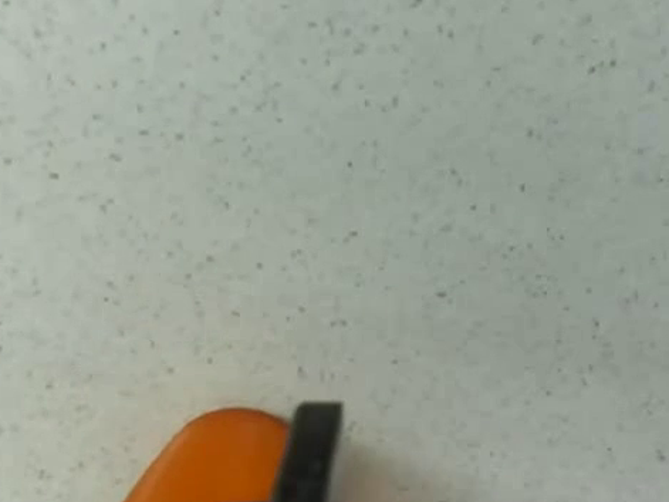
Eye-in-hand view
Is the gap between the camera and the spot at pixel (625, 359) smaller than 60 cm? (yes/no) Answer: yes
Distance between the orange cup at pixel (203, 478) and the spot at pixel (206, 425) please
Use centimetres. Answer: 3.5 cm
How far is it from the spot at pixel (402, 278) over to the spot at pixel (142, 47)? Use centimetres. Answer: 10.2 cm
What is the depth value of the orange cup at pixel (203, 478)? Use centimetres. Answer: 30.5 cm
In three-dimensional space, how far apart are the spot at pixel (280, 84) and the spot at pixel (625, 359)? Use centimetres. Answer: 14.2 cm
Where along the depth axis is the spot at pixel (402, 278), counting from the camera? Use centimetres. Answer: 32.6 cm
